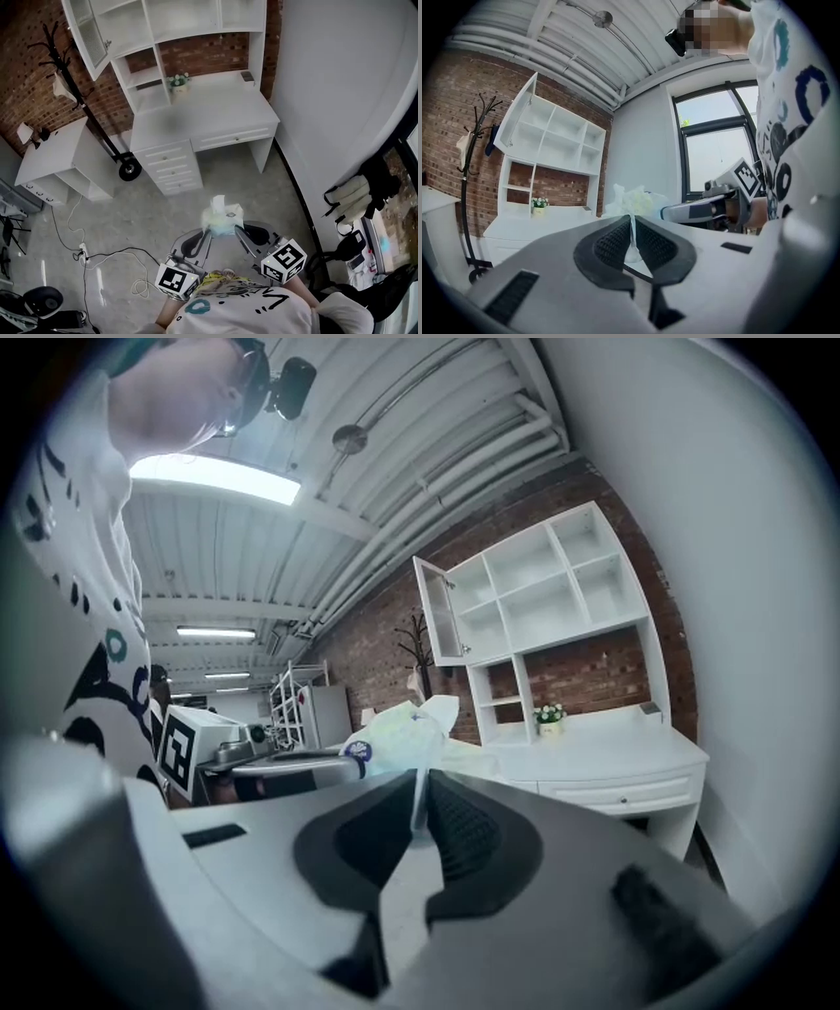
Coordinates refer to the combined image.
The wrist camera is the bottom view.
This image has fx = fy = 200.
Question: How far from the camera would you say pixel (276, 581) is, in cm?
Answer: About 220.3cm.

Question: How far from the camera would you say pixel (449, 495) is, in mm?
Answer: Its depth is about 1218mm.

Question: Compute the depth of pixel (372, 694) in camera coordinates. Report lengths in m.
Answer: About 2.415m from the camera.

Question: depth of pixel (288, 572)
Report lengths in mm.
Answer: 2114mm from the camera.

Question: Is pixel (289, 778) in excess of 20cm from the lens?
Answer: no

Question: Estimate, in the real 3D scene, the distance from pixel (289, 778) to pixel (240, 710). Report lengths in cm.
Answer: Somewhere around 594.9cm.

